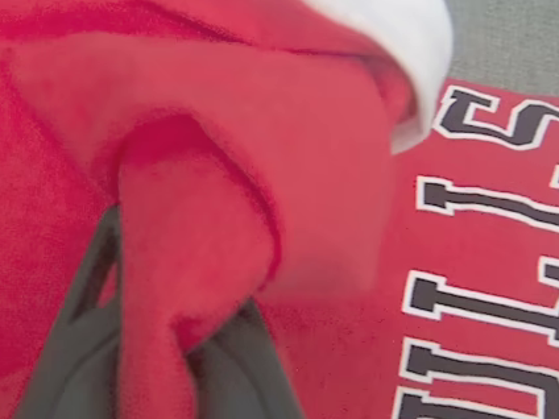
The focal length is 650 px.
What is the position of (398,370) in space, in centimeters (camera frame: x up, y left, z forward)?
(-4.8, -3.5, 22.0)

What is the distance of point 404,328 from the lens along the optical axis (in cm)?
22.1

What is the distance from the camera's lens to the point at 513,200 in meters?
0.239

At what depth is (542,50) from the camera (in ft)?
0.915

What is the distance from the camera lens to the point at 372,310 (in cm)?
21.7

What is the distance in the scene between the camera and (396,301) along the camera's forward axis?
0.723ft

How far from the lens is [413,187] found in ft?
0.750

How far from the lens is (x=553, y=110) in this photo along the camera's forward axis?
257mm

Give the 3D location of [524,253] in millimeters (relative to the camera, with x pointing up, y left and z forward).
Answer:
(-13, -78, 235)

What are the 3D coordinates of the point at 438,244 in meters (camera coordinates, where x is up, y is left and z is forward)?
(-0.010, -0.050, 0.228)

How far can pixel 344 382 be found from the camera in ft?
0.700

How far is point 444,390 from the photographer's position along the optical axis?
22.4 cm
